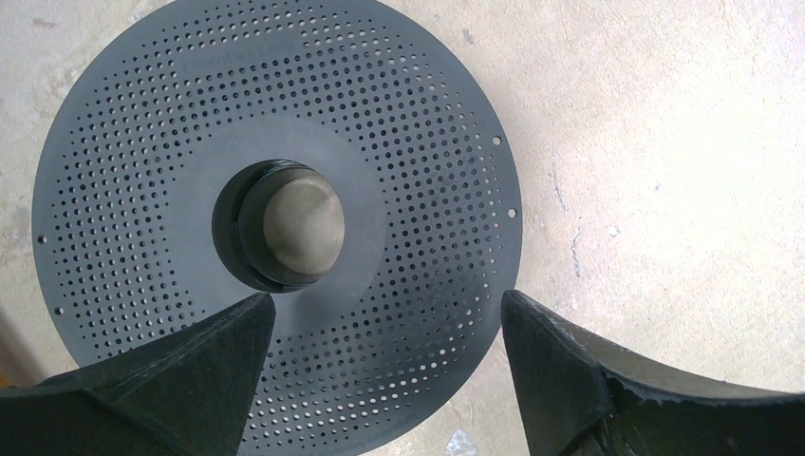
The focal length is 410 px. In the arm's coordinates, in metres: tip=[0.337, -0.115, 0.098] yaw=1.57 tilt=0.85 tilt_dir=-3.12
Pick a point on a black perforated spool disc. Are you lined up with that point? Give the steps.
Black perforated spool disc: at (286, 105)
Where the gripper would land if lowered straight down: (390, 294)
Gap right in the picture ~ -0.042 m
Gap up in the picture ~ 0.076 m
Picture right, in the arm's axes = (cos(yaw), sin(yaw)) = (cos(1.57), sin(1.57)) = (0.001, 1.000)
Picture up, in the arm's axes = (-sin(yaw), cos(yaw)) = (-1.000, 0.001)
Move = gap right * picture right + gap up * picture up = -0.042 * (0.001, 1.000) + 0.076 * (-1.000, 0.001) = (-0.076, -0.042) m
Target = tip + move = (0.337, -0.115) + (-0.076, -0.042) = (0.261, -0.157) m
Length of the move = sqrt((-0.076)**2 + (-0.042)**2) = 0.087 m
Lined up (within 0.02 m)? 0.087 >= 0.02, so no
